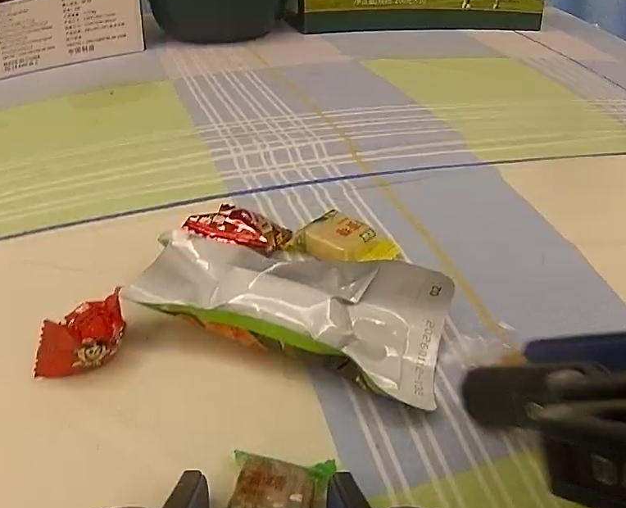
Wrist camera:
Q: distance between the surface at 568,107 and the silver snack pouch near 311,319? In m, please. Just the number.
0.320

The surface at 255,492 and the red-wrapped snack near 233,226: which is further from the camera?
red-wrapped snack near 233,226

Say whether the yellow candy near 340,237 sits closer to the lens than the red candy near 82,339 does. Return a boolean.
False

Looking at this photo, what's the depth of the surface at 428,391? In m, please. Just the number.
0.188

How far does the camera sit from the silver snack pouch near 311,319? In m, please. Just the number.
0.200

please estimate depth for the surface at 324,211
In m, please. Just the number.
0.285

